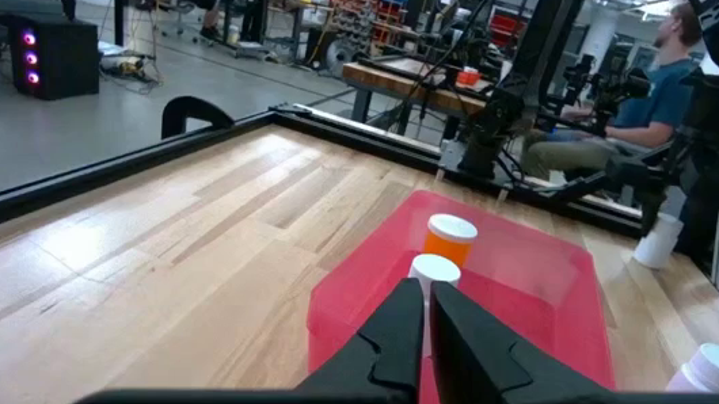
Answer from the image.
### To set a block down between the white bottle located at (716, 372) and the white cap located at (451, 228) in the image, which side of the white bottle located at (716, 372) should it go on, right or left?
Left

### If x-coordinates increased from the right edge toward the left edge, would the white bottle located at (716, 372) have a higher x-coordinate than the white cap located at (451, 228)?
No

### When a scanner sweeps this picture from top to bottom, does it reach the white bottle located at (716, 372) earlier than the white cap located at (451, 228)?
No

